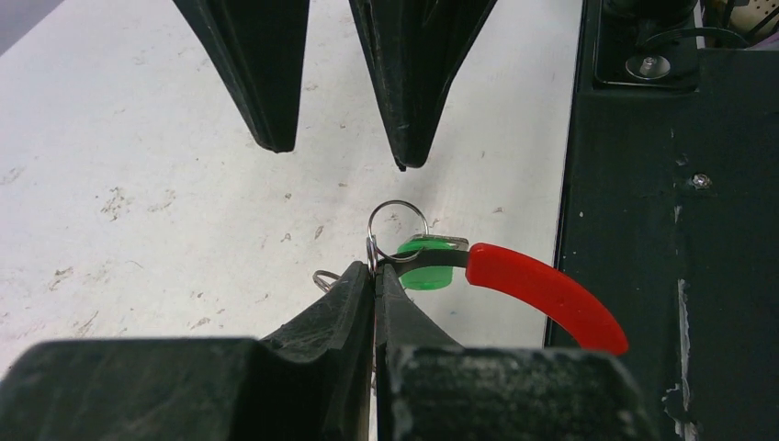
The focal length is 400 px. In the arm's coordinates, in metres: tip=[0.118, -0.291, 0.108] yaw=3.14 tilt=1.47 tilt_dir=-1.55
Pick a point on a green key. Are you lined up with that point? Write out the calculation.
Green key: at (425, 279)
Spot straight below the gripper: (406, 346)
Offset right in the image ≈ 0.018 m
Offset up in the image ≈ 0.001 m
Image right, in the arm's axes = (cos(yaw), sin(yaw)) = (cos(3.14), sin(3.14)) = (-1.000, 0.002)
Image up, in the arm's axes = (-sin(yaw), cos(yaw)) = (-0.002, -1.000)
Move = offset right × image right + offset up × image up = 0.018 × (-1.000, 0.002) + 0.001 × (-0.002, -1.000) = (-0.018, -0.001) m
Target = tip + move = (0.118, -0.291) + (-0.018, -0.001) = (0.100, -0.292) m
Distance to move = √((-0.018)² + (-0.001)²) = 0.018 m
Lined up (within 0.02 m)? 0.018 < 0.02, so yes
